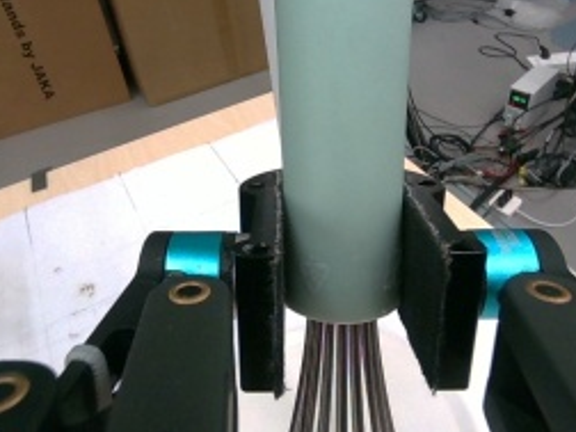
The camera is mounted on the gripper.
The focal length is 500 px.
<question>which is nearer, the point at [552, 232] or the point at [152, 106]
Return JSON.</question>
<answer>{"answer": "point at [552, 232]"}</answer>
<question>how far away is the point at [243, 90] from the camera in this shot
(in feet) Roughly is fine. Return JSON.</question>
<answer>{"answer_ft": 7}</answer>
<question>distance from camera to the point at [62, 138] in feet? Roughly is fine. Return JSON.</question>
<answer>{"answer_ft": 7}</answer>
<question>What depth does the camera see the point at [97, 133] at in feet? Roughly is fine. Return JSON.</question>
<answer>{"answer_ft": 7}</answer>
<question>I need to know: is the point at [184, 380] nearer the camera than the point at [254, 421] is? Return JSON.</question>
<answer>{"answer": true}</answer>
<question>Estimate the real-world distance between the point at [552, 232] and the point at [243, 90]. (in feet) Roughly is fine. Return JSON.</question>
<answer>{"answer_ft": 4}</answer>
